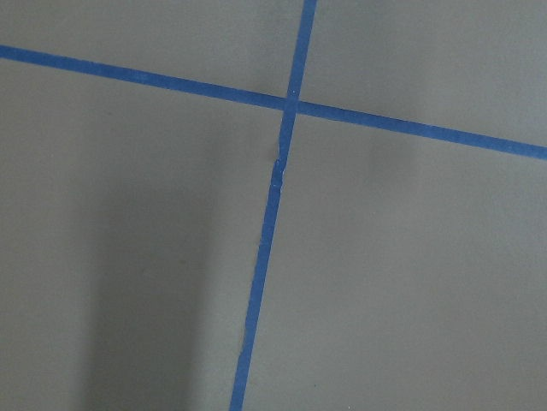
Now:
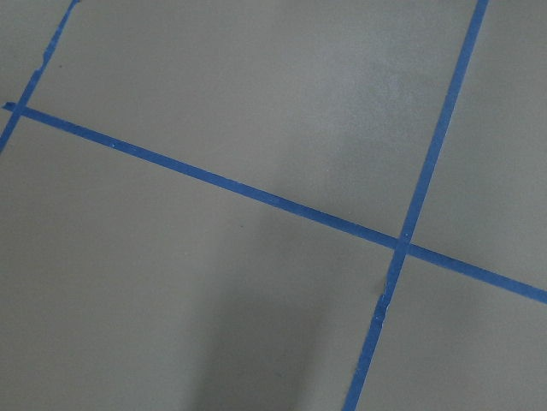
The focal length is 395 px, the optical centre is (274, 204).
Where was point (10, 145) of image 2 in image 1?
out of view
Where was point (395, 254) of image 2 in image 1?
[284, 115]
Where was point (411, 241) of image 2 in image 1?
[299, 98]
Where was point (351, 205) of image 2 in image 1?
[230, 69]
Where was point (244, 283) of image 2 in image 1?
[126, 176]
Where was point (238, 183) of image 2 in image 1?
[95, 64]
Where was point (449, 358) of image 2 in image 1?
[351, 211]
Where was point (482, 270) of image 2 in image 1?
[374, 116]
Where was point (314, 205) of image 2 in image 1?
[189, 75]
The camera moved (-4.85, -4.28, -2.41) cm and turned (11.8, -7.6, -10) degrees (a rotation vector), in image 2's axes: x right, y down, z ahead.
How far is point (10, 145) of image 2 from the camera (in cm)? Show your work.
In image 1: out of view, so can't triangulate
Depth ≈ 39.5 cm
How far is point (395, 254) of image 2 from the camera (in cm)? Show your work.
In image 1: (284, 115)
Lens distortion: small
Without the rotation = (284, 115) rotated by (-11.8, 7.6, 10) degrees = (344, 204)
Disparity in x = 344 − 395 = -51 px
Pixels from centre = 344 − 274 = 70 px
Depth = (focal length × move right − pixels from centre × move ahead) / disparity = (395 × (-4.85) − 70 × (-2.41)) / (-51) = (-1915.75 − (-168.7)) / (-51) = -1747.05 / (-51) = 34.3 cm
